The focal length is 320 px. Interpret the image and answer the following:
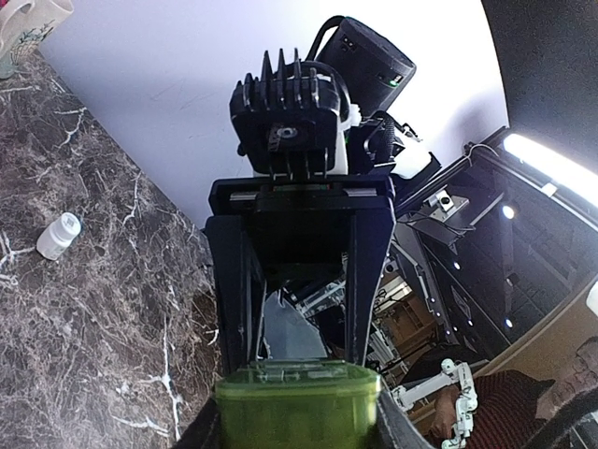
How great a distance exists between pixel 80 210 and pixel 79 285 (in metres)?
0.117

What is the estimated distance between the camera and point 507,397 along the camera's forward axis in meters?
0.744

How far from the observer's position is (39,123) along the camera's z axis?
0.350 m

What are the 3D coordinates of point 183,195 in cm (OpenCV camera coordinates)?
(-25.1, -7.0, 72.2)

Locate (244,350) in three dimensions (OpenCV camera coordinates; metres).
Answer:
(-0.021, 0.056, 0.136)

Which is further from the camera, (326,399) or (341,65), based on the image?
(341,65)

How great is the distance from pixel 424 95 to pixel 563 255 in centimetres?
349.7

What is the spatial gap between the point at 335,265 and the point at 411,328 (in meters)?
5.390

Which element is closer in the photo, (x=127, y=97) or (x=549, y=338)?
(x=127, y=97)

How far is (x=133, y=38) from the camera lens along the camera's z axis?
51.2 cm

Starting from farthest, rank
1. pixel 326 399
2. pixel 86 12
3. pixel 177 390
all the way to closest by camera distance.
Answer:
pixel 86 12 > pixel 177 390 > pixel 326 399

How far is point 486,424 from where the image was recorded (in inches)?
27.61

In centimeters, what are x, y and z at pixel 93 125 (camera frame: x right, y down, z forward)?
(-36.6, -18.6, 50.0)

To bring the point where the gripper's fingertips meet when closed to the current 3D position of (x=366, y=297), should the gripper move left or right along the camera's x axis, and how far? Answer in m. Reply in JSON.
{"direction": "right", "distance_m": 0.032}

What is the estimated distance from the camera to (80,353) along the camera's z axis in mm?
241

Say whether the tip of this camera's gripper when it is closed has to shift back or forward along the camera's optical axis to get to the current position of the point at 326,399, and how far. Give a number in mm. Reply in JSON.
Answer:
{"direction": "back", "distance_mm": 27}

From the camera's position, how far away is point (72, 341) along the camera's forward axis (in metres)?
0.239

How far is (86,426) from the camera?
194 mm

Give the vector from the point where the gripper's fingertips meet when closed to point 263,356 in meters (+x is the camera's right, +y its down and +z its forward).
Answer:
(-0.055, 0.202, 0.500)

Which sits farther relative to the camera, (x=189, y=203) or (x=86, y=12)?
(x=189, y=203)

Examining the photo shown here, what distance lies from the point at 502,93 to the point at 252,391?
1.047m

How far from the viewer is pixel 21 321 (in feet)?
0.647

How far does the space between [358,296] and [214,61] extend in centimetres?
60.8

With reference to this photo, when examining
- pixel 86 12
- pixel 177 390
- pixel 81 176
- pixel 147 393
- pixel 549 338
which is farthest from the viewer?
pixel 549 338

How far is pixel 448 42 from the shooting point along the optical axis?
65.6 centimetres

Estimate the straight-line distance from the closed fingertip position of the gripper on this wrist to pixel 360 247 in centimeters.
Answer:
7.6

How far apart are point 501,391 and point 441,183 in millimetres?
699
